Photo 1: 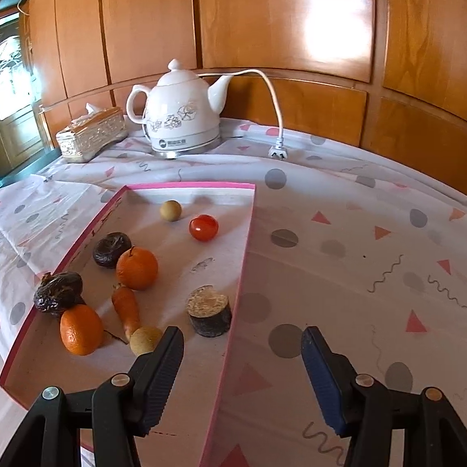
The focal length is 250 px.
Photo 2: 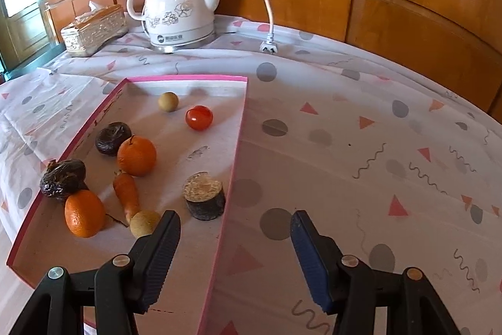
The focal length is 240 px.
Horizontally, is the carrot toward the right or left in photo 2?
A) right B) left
B)
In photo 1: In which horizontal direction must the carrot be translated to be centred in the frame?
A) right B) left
A)
